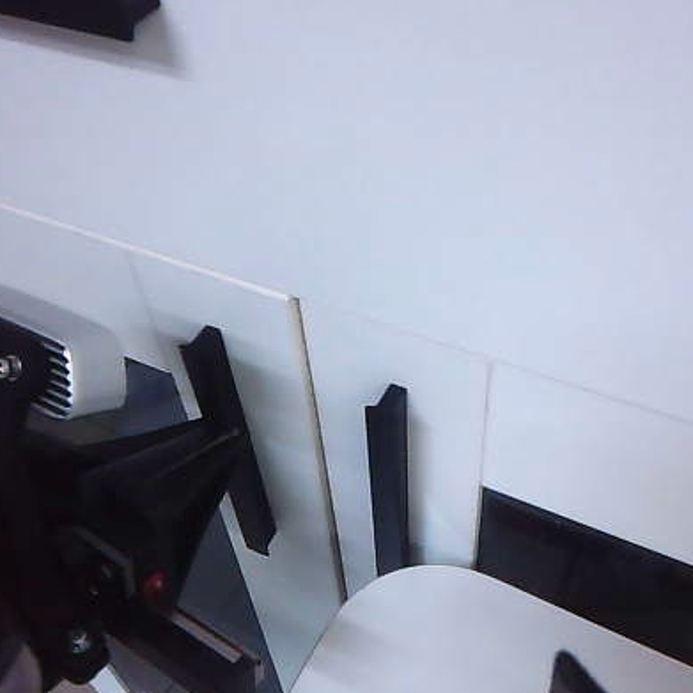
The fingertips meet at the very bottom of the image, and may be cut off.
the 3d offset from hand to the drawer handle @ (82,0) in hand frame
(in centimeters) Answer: Travel 6.7cm left, 4.9cm up and 16.0cm forward.
